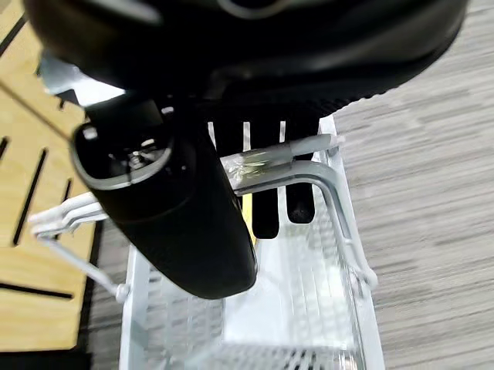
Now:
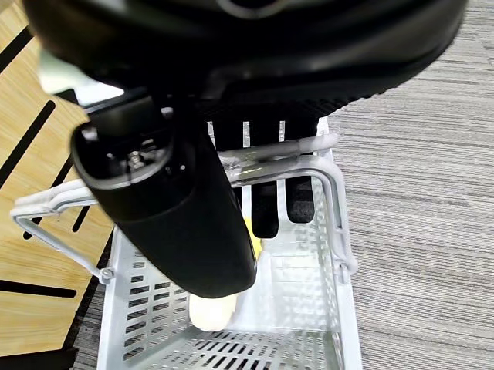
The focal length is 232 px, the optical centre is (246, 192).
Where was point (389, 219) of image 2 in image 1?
hidden
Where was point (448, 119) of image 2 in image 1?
hidden
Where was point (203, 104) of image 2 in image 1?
on the gripper
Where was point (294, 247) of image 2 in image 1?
hidden
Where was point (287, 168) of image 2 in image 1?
moved
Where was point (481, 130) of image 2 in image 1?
hidden
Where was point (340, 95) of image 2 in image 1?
on the gripper
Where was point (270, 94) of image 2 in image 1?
on the gripper
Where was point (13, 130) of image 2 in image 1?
out of view
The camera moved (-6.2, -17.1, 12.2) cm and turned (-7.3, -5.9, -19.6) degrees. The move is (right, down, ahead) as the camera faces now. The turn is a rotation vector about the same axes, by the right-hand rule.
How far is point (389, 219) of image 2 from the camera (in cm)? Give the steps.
In image 1: hidden, so can't triangulate
Estimated depth ≈ 60.2 cm
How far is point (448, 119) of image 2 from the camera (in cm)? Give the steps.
In image 1: hidden, so can't triangulate
Estimated depth ≈ 72.6 cm
